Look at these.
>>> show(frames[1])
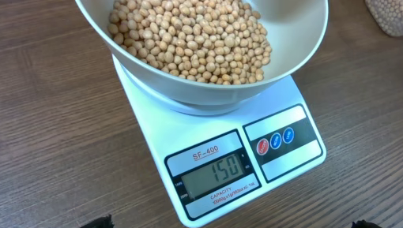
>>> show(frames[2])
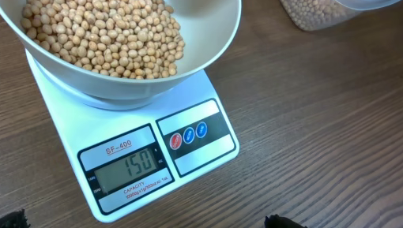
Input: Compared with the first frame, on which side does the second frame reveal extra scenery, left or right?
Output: Right
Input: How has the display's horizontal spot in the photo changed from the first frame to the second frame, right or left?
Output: Left
